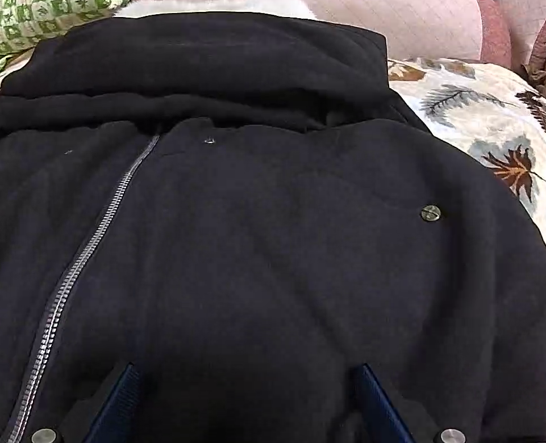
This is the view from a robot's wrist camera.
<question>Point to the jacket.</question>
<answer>254,245</answer>
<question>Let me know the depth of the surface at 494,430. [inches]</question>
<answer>It's roughly 3.5 in from the lens.</answer>
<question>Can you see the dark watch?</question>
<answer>no</answer>
